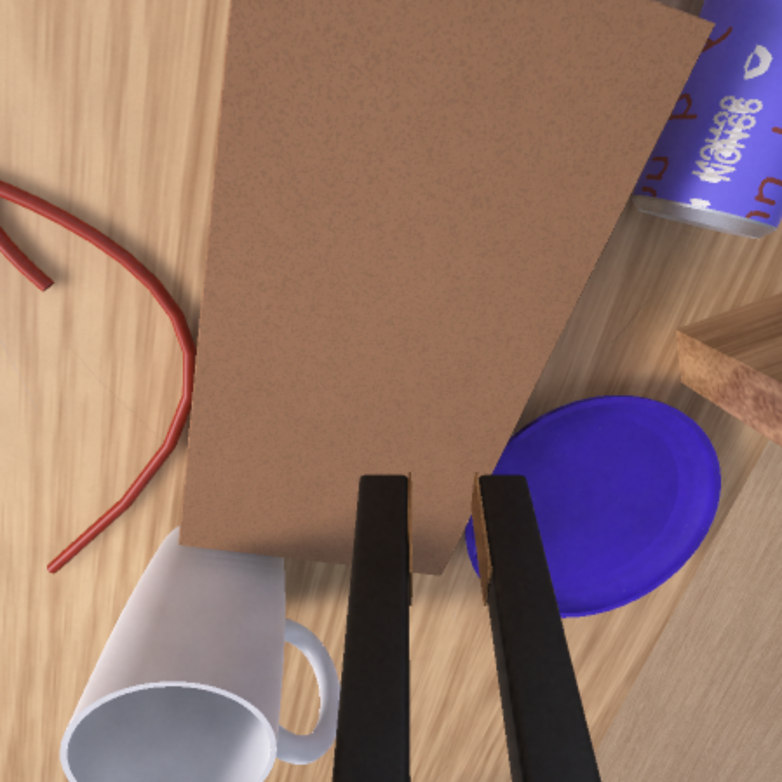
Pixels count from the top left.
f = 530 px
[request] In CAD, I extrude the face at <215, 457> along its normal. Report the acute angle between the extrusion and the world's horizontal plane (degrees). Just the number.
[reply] 79
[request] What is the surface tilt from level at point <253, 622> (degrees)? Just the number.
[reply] 89
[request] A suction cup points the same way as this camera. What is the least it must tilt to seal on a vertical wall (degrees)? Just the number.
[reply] 65
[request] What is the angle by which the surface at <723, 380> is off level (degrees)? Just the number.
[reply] 90
